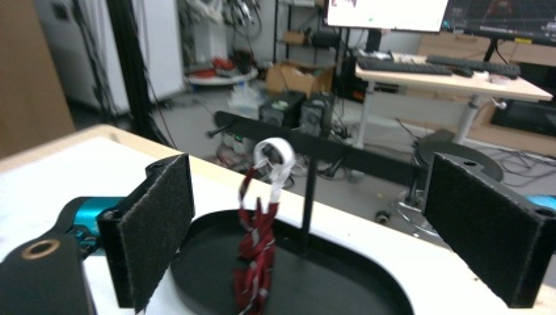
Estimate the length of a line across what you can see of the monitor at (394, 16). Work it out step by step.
Actual span ≈ 59.2 cm
Endpoints: (324, 16), (442, 16)
Span in pixels = 442 - 324 = 118 px
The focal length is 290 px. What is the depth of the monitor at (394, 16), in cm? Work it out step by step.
Depth = focal length * actual span / span in pixels = 290 * 59.2 / 118 = 145.5 cm
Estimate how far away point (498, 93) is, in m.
1.18
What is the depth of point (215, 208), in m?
0.47
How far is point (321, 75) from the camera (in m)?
2.62
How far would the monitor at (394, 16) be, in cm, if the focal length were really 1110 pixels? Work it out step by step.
Depth = focal length * actual span / span in pixels = 1110 * 59.2 / 118 = 556.9 cm
